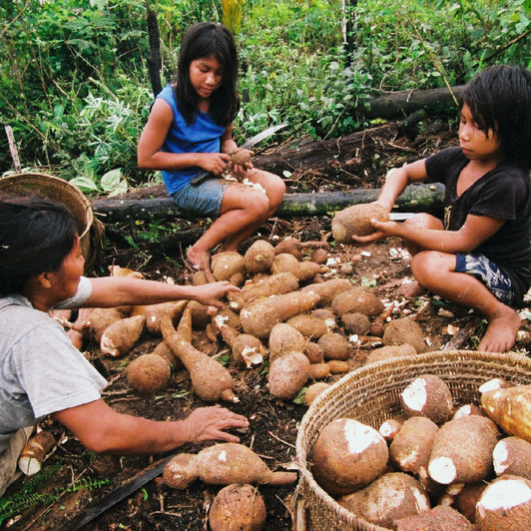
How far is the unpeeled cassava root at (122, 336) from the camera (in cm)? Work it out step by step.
Edge pixels: (141, 315), (112, 356)
True size ≈ 28.9 cm
Size in the image = sqrt((141 - 112)^2 + (356 - 315)^2) = 50 px
Focal length ≈ 460 px
Distance from the camera = focal length * true size / size in the image = 460 * 28.9 / 50 = 265.9 cm
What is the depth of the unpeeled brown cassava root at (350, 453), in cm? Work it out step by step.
Edge pixels: (340, 418), (340, 496)
True size ≈ 25.9 cm
Size in the image = 496 - 418 = 78 px
Distance from the camera = focal length * true size / size in the image = 460 * 25.9 / 78 = 152.7 cm
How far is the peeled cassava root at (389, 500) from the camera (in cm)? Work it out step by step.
Edge pixels: (356, 515), (418, 481)
True size ≈ 22.6 cm
Size in the image = sqrt((418 - 356)^2 + (515 - 481)^2) = 71 px
Distance from the camera = focal length * true size / size in the image = 460 * 22.6 / 71 = 146.4 cm
